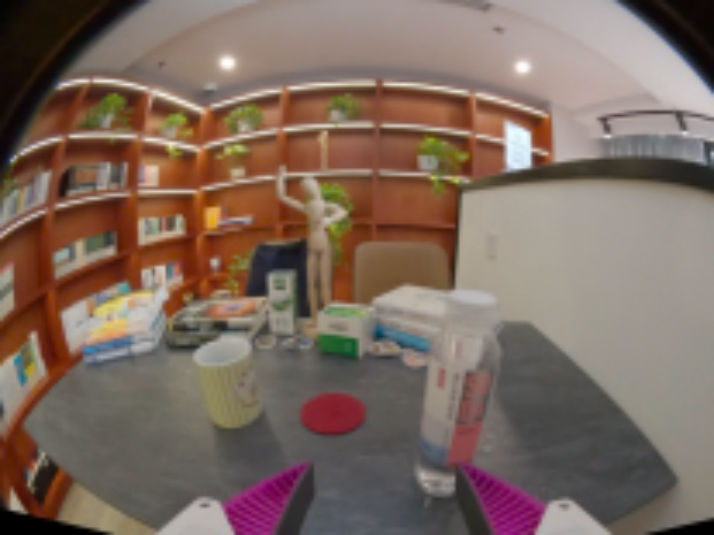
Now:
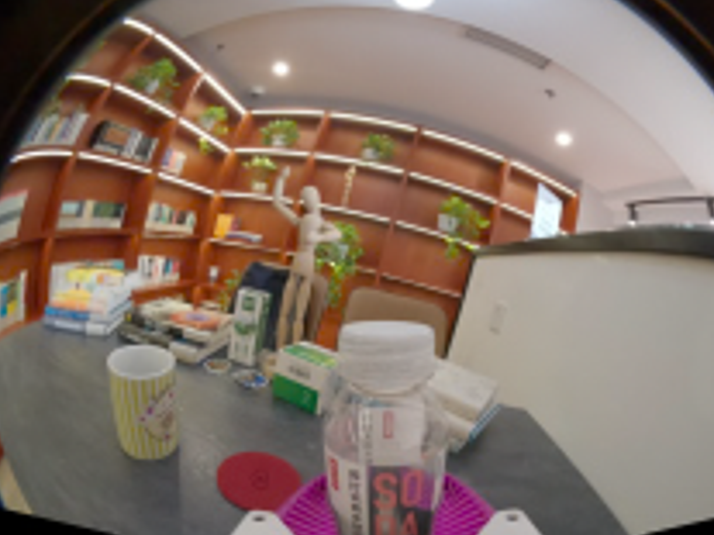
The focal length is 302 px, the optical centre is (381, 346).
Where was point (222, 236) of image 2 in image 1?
[214, 227]
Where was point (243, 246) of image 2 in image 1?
[236, 231]
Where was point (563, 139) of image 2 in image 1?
[522, 67]
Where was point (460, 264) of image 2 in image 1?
[448, 198]
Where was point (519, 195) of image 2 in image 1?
[490, 123]
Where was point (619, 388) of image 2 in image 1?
[600, 293]
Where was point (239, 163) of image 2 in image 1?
[212, 157]
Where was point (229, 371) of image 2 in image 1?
[277, 342]
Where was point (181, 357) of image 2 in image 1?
hidden
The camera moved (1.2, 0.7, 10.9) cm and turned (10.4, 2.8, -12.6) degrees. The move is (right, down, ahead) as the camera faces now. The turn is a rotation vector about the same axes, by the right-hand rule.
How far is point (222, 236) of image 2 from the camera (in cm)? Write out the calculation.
Match in image 1: (214, 227)
Lens distortion: too large to triangulate
Depth ~ 219.8 cm
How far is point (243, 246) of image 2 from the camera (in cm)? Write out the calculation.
Match in image 1: (236, 231)
Lens distortion: too large to triangulate
Depth ~ 235.7 cm
